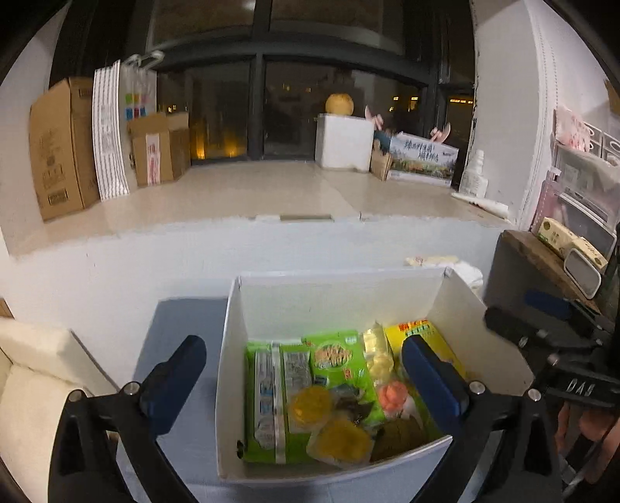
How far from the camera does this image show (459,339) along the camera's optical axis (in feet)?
0.875

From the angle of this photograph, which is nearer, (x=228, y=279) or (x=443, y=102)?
(x=228, y=279)

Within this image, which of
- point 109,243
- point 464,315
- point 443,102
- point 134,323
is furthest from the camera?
point 443,102

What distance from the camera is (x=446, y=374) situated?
2.87 inches

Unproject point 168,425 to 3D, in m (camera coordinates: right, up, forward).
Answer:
(-0.052, -0.059, 0.064)

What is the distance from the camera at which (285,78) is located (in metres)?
0.664

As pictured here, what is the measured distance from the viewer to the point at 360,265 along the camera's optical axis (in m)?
0.455

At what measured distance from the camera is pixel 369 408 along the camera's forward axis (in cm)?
22.8

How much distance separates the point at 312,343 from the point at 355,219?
224mm

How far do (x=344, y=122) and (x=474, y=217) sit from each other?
466 millimetres

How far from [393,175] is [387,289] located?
21.00 inches

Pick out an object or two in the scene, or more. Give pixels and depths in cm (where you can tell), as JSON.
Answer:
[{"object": "white open box", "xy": [341, 294], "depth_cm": 28.7}, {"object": "cream cushion", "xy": [32, 364]}, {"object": "wooden shelf", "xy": [535, 248]}, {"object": "white foam box", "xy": [343, 141], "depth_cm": 66.3}, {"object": "yellow pack", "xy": [422, 333]}]

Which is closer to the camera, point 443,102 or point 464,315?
point 464,315

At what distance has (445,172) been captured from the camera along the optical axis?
0.705 meters

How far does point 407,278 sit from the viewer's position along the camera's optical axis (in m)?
0.289

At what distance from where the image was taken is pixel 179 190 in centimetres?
50.6

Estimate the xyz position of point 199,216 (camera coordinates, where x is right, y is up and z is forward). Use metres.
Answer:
(-0.178, 0.086, 0.367)

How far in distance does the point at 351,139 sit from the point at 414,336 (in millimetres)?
713
